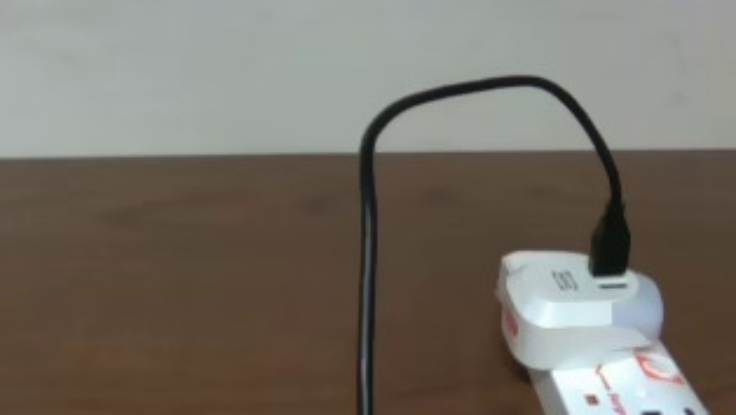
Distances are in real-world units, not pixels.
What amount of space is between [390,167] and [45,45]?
0.272 m

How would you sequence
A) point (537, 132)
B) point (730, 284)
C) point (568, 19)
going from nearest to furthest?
point (730, 284), point (568, 19), point (537, 132)

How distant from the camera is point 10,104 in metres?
0.589

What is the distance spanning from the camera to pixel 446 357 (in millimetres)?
388

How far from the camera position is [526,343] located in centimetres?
33.8

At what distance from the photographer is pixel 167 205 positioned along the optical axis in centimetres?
54.1

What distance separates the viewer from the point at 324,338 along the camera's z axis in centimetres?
40.2

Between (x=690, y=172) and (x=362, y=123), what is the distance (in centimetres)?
25.9

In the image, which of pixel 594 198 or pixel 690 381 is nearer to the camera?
pixel 690 381

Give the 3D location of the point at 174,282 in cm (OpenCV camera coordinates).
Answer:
(-11.5, 4.5, 45.0)

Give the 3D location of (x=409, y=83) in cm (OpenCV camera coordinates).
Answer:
(3.2, -9.5, 60.4)

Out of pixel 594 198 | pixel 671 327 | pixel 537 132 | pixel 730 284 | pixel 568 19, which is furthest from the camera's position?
pixel 537 132

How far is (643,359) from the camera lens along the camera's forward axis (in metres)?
0.344

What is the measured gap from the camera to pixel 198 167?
596 mm

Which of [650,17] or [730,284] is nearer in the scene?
[730,284]

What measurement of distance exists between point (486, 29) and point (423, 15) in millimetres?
50

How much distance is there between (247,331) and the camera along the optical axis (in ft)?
1.333

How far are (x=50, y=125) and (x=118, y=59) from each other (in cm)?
7.9

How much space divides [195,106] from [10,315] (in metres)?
0.237

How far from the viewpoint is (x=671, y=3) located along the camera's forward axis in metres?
0.589

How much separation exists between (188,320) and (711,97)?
0.454 m

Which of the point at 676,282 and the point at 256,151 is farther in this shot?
the point at 256,151

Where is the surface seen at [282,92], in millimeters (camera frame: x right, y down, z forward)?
(-66, -88, 600)
